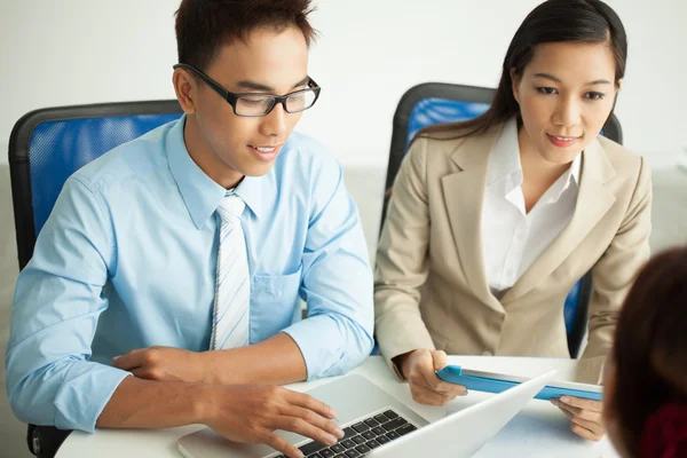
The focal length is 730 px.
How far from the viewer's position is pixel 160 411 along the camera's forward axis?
113 centimetres

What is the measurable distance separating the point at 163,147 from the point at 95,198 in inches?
7.2

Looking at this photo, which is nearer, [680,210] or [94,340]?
[94,340]

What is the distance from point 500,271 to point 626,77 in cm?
261

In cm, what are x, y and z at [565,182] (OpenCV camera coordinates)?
(52, -11, 171)

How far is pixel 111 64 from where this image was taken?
3.34 m

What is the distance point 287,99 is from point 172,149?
0.27 meters

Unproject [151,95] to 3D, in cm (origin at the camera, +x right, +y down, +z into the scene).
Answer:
(-90, -62, 343)

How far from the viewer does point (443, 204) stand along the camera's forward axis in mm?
1729

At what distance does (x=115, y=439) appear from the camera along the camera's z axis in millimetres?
1134

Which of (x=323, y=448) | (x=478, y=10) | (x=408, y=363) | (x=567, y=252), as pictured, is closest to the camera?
(x=323, y=448)

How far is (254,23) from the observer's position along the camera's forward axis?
4.29 ft

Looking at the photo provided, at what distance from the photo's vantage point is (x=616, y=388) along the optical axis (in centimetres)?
68

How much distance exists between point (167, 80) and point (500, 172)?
85.0 inches

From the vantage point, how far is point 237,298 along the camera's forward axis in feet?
4.75

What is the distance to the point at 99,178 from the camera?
1357mm

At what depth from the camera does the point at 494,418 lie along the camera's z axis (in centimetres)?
103

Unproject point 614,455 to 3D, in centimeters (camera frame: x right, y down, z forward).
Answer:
(44, 37, 120)

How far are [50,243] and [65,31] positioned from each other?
227 centimetres

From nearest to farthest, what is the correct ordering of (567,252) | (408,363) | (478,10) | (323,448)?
(323,448), (408,363), (567,252), (478,10)

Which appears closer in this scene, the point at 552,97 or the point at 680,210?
the point at 552,97

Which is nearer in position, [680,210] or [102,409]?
[102,409]

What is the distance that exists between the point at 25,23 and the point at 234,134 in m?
2.35
